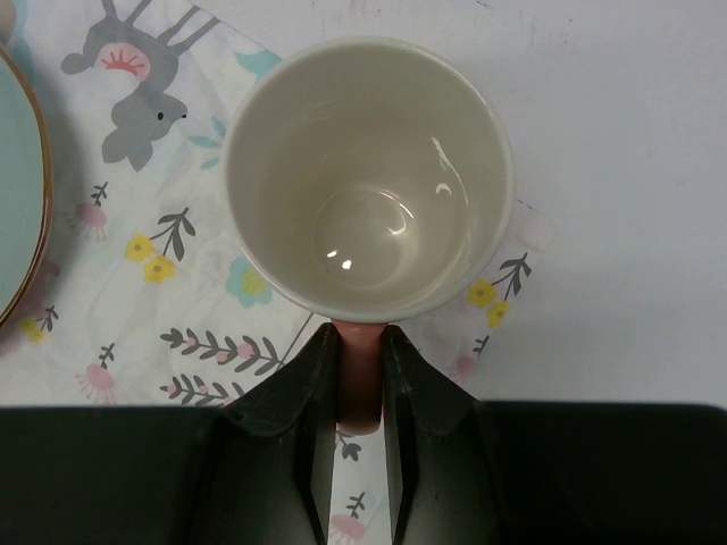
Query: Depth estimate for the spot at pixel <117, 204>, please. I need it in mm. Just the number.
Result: 222
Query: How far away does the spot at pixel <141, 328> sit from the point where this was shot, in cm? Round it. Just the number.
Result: 22
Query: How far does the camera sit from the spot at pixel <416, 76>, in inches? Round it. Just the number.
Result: 5
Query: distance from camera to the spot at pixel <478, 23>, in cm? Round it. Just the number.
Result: 23
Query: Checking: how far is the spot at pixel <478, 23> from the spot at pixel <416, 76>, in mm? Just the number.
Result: 130
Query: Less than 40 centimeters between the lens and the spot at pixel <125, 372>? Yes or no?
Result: yes
